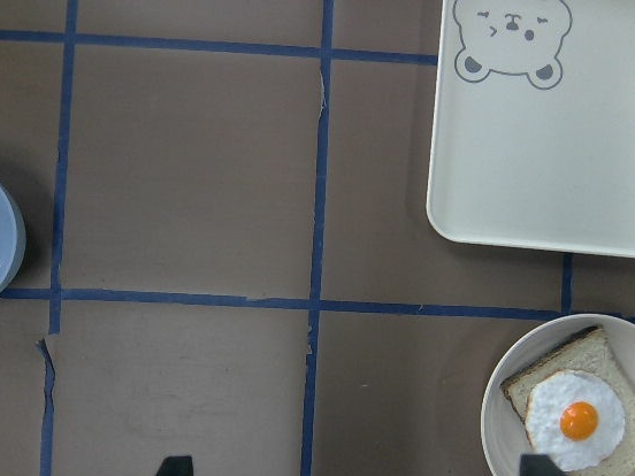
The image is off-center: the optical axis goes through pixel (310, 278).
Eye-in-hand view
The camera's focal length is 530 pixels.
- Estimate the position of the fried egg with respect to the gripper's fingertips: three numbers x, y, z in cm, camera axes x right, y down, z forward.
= [22.2, 7.1, 31.3]
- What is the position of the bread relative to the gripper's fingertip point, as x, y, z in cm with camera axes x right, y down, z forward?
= [24.1, 1.0, 32.8]
